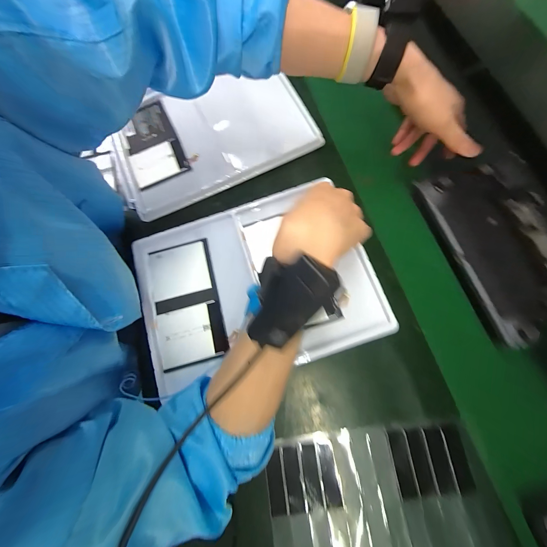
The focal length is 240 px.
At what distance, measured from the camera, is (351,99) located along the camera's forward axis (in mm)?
420

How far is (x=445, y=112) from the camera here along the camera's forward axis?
27.3 centimetres

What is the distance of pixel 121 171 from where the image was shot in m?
0.412

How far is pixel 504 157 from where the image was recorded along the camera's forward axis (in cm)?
37.1

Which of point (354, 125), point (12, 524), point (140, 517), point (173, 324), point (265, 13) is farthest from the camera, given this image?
point (354, 125)

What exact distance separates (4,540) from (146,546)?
0.102 meters

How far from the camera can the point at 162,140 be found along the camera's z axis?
1.372 feet

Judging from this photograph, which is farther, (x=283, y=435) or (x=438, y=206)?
(x=438, y=206)

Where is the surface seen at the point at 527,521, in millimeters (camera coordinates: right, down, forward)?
(281, 275, 261)

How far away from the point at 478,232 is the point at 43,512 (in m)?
0.529

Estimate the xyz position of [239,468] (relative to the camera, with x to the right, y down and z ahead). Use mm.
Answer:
(-31, 177, 213)

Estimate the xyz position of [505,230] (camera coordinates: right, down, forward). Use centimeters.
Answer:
(33.6, -6.3, 34.2)

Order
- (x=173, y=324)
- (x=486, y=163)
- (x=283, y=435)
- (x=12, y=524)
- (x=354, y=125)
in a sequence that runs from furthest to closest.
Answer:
(x=354, y=125) > (x=486, y=163) > (x=173, y=324) > (x=283, y=435) > (x=12, y=524)

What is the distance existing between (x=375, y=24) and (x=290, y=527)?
564 mm

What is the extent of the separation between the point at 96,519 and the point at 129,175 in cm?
43.4

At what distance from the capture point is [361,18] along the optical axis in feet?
0.789

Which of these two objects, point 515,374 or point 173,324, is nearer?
point 173,324

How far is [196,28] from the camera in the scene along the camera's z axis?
219 mm

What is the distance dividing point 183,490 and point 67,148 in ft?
1.057

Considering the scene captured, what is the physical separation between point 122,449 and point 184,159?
400mm

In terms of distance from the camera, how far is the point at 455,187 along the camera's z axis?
360mm

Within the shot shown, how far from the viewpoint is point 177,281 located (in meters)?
0.371

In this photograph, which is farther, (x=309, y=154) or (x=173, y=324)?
(x=309, y=154)
